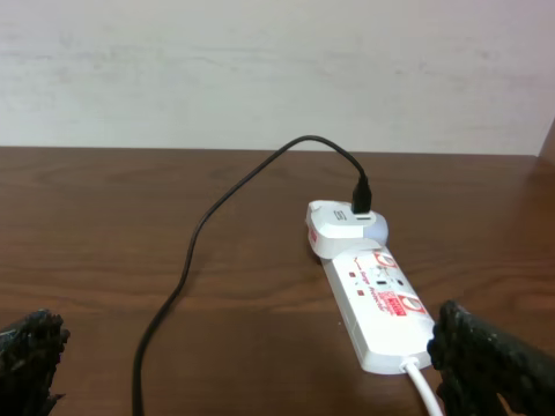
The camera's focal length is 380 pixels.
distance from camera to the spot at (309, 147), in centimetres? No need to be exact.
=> 62 centimetres
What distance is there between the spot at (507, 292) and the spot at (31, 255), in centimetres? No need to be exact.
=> 45 centimetres
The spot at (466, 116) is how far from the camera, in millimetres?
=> 647 millimetres
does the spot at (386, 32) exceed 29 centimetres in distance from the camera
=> yes
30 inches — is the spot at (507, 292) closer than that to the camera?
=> yes
